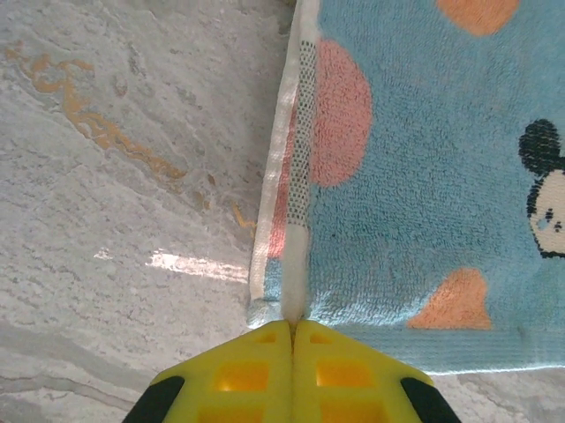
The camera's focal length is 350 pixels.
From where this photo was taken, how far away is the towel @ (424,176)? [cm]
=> 13.9 cm from the camera.
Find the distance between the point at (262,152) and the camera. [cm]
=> 14.1 cm or so.
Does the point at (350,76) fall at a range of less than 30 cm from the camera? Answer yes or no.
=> Yes.
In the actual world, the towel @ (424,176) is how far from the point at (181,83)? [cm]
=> They're about 10.1 cm apart.
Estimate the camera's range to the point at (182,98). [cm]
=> It's 13.0 cm away.
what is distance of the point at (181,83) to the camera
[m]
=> Its depth is about 0.128 m.
